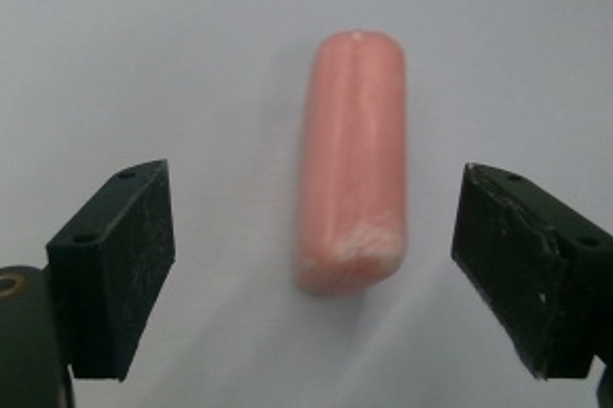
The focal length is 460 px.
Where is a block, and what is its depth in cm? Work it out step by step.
Position in the image: (349, 174)
Edges: (301, 162), (404, 162)
Size in the image = 404 - 301 = 103 px
Physical size ≈ 3.0 cm
Distance = focal length · physical size / size in the image = 460 · 3.0 / 103 = 13.4 cm
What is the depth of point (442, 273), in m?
0.173
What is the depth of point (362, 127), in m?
0.132
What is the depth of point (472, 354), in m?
0.164
